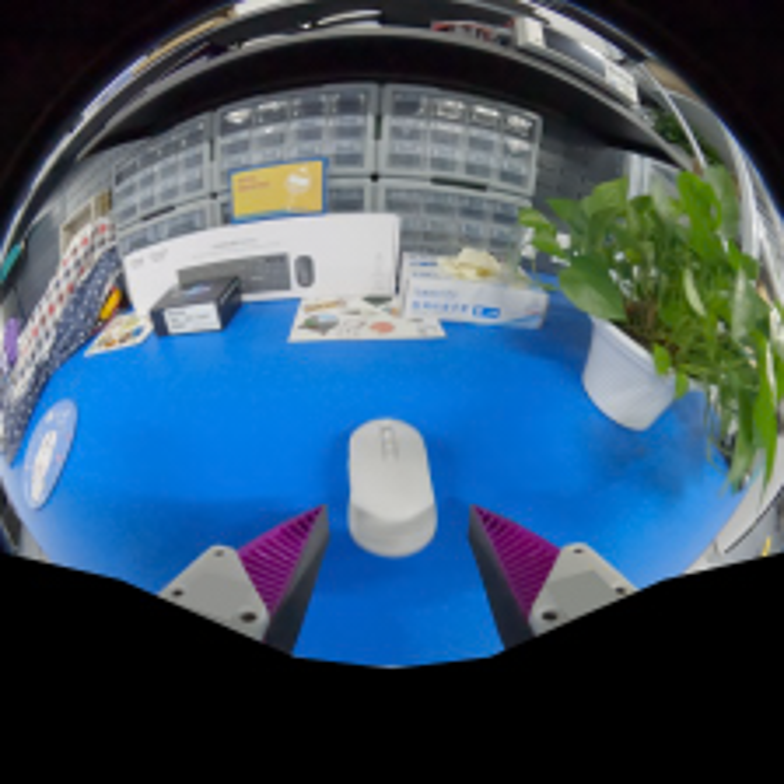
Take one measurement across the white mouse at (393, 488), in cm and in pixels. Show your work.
Physical span: about 5.6 cm
Endpoints: (351, 488), (432, 488)
Span in pixels = 432 - 351 = 81 px
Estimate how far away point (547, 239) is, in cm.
25.8
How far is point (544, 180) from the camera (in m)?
0.519
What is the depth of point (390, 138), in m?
0.357
